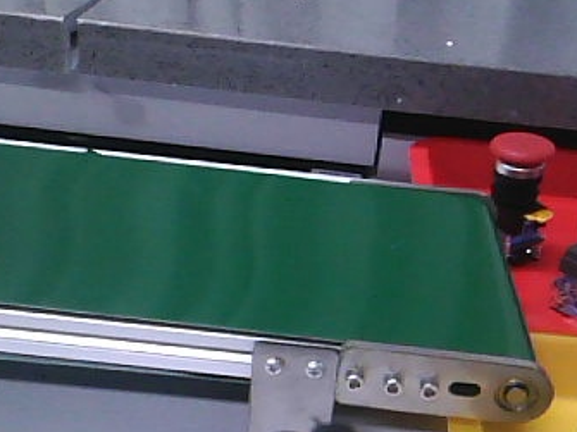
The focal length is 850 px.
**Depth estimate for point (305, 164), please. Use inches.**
approx. 25.6 inches

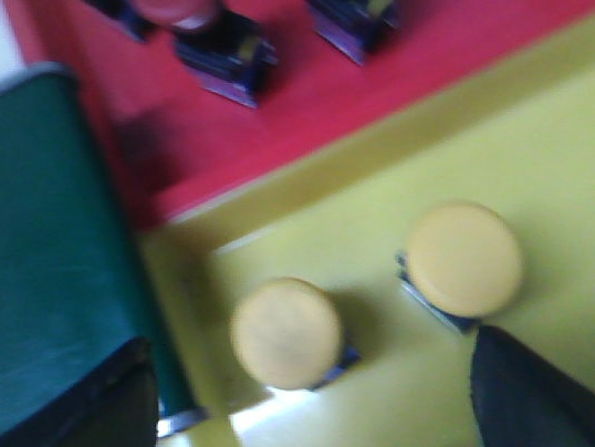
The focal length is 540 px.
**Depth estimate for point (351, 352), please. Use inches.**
approx. 9.2 inches

